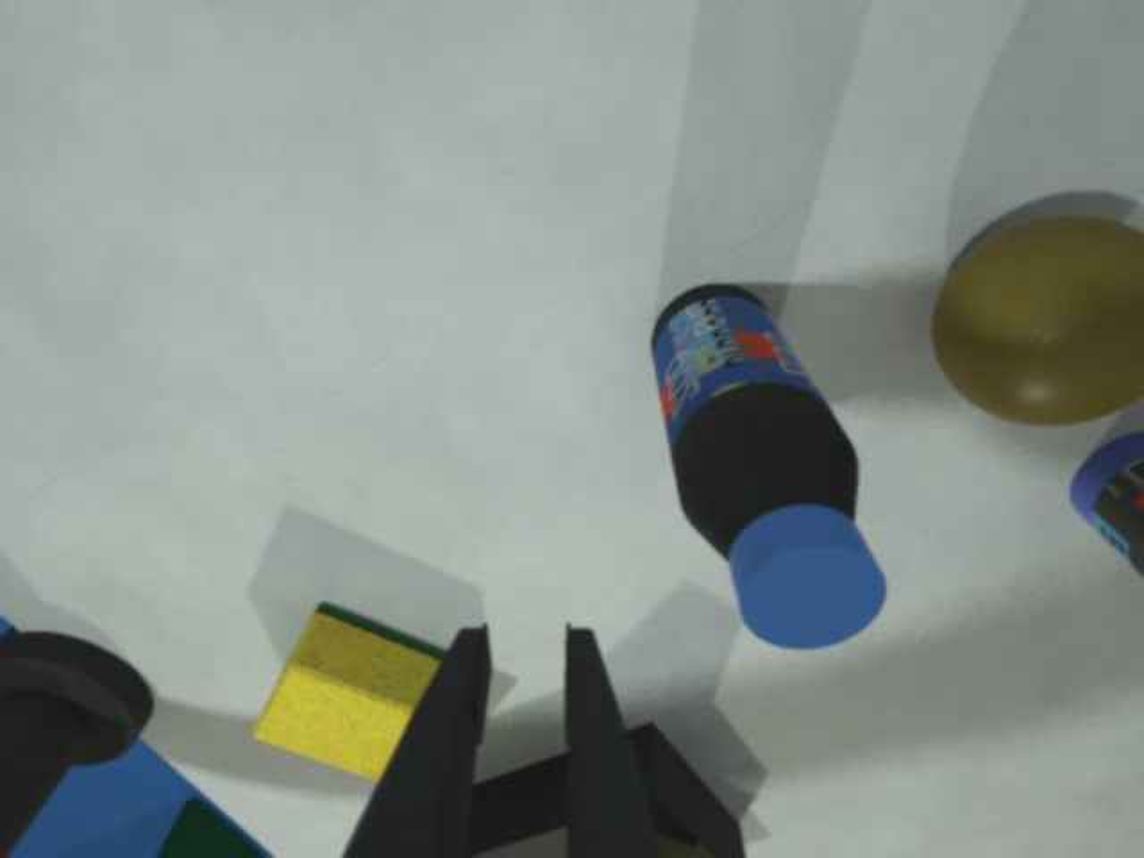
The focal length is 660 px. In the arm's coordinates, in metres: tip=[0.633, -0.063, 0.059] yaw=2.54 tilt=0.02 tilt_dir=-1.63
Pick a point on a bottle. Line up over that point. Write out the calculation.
Bottle: pixel (764, 469)
Where the gripper would land: (562, 319)
Gap right in the image ≈ 0.051 m
Gap up in the image ≈ 0.006 m, after correcting for the viewing angle (in raw pixels, the point is below the landing spot)
Image right, in the arm's axes = (cos(yaw), sin(yaw)) = (cos(2.54), sin(2.54)) = (-0.824, 0.566)
Image up, in the arm's axes = (-sin(yaw), cos(yaw)) = (-0.566, -0.824)
Move = gap right · image right + gap up · image up = 0.051 · (-0.824, 0.566) + 0.006 · (-0.566, -0.824) = (-0.045, 0.024) m
New position = tip + move = (0.633, -0.063) + (-0.045, 0.024) = (0.588, -0.039) m
Distance to move = √((-0.045)² + 0.024²) = 0.051 m
Lined up before the move (within 0.02 m)? 0.051 ≥ 0.02, so no
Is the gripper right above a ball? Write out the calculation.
Ball: pixel (1046, 320)
Where the gripper would land: (562, 319)
Gap right in the image ≈ 0.138 m
Gap up in the image ≈ 0.021 m
Image right, in the arm's axes = (cos(yaw), sin(yaw)) = (cos(2.54), sin(2.54)) = (-0.824, 0.566)
Image up, in the arm's axes = (-sin(yaw), cos(yaw)) = (-0.566, -0.824)
Move = gap right · image right + gap up · image up = 0.138 · (-0.824, 0.566) + 0.021 · (-0.566, -0.824) = (-0.126, 0.061) m
New position = tip + move = (0.633, -0.063) + (-0.126, 0.061) = (0.507, -0.002) m
Distance to move = √((-0.126)² + 0.061²) = 0.140 m
Lined up (within 0.02 m)? 0.140 ≥ 0.02, so no
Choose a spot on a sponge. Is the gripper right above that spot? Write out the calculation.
Sponge: pixel (347, 692)
Where the gripper would land: (562, 319)
Gap right in the image ≈ -0.101 m
Gap up in the image ≈ -0.165 m
Image right, in the arm's axes = (cos(yaw), sin(yaw)) = (cos(2.54), sin(2.54)) = (-0.824, 0.566)
Image up, in the arm's axes = (-sin(yaw), cos(yaw)) = (-0.566, -0.824)
Move = gap right · image right + gap up · image up = -0.101 · (-0.824, 0.566) + (-0.165) · (-0.566, -0.824) = (0.177, 0.079) m
New position = tip + move = (0.633, -0.063) + (0.177, 0.079) = (0.810, 0.016) m
Distance to move = √(0.177² + 0.079²) = 0.194 m
Lined up (within 0.02 m)? 0.194 ≥ 0.02, so no
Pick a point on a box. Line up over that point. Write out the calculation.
Box: pixel (537, 805)
Where the gripper would land: (562, 319)
Gap right in the image ≈ -0.020 m
Gap up in the image ≈ -0.277 m
Image right, in the arm's axes = (cos(yaw), sin(yaw)) = (cos(2.54), sin(2.54)) = (-0.824, 0.566)
Image up, in the arm's axes = (-sin(yaw), cos(yaw)) = (-0.566, -0.824)
Move = gap right · image right + gap up · image up = -0.020 · (-0.824, 0.566) + (-0.277) · (-0.566, -0.824) = (0.173, 0.217) m
New position = tip + move = (0.633, -0.063) + (0.173, 0.217) = (0.806, 0.154) m
Distance to move = √(0.173² + 0.217²) = 0.278 m
Lined up before the move (within 0.02 m)? 0.278 ≥ 0.02, so no
